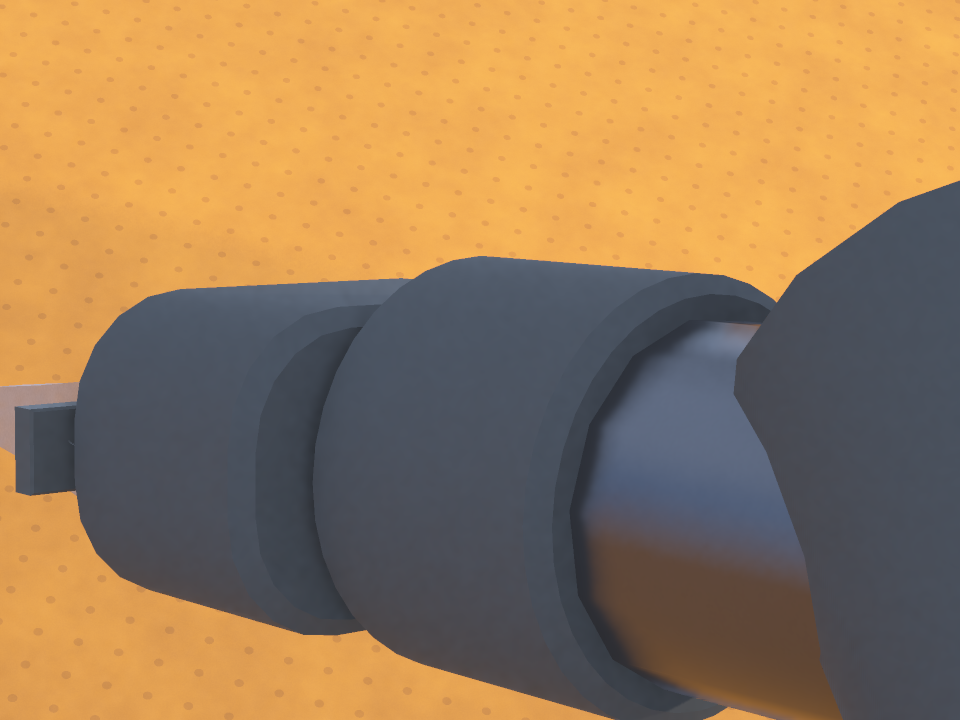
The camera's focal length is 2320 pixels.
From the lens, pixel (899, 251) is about 11.8 inches away.
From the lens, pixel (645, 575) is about 13.0 inches away.
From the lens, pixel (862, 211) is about 78.3 inches away.
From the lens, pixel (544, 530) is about 13.3 inches away.
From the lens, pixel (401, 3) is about 81.3 inches away.
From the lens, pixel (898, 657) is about 11.1 inches away.
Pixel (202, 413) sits 14.8 inches from the camera.
